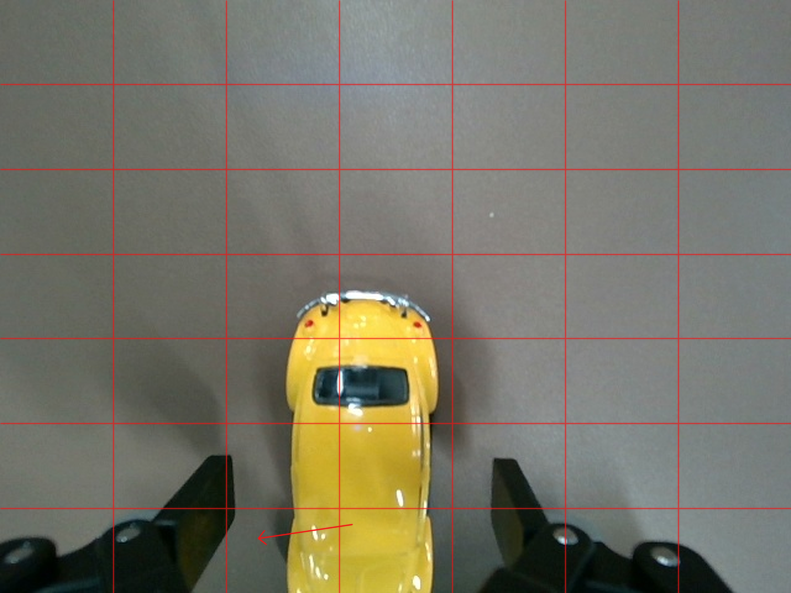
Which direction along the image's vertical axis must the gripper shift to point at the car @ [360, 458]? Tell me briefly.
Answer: The gripper, to aim squarely at the car @ [360, 458], must move in the image up.
